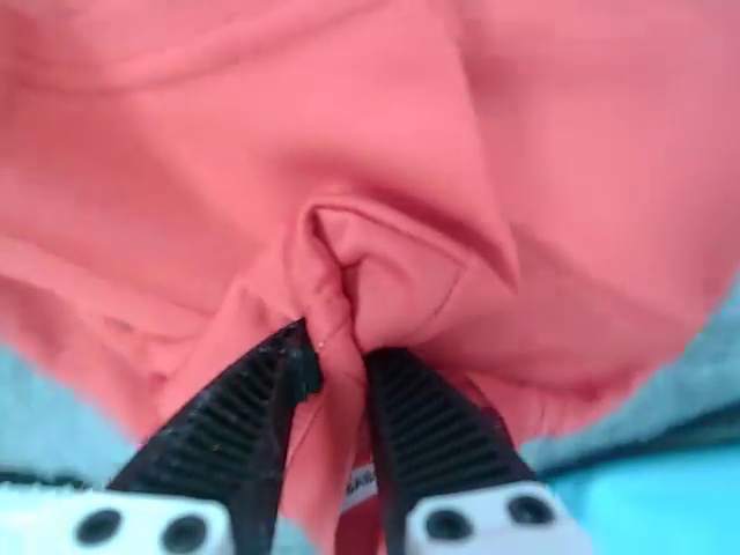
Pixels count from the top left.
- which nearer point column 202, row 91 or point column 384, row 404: point column 384, row 404
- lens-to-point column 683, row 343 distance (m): 0.139
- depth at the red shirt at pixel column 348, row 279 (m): 0.132
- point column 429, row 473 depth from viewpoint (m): 0.086
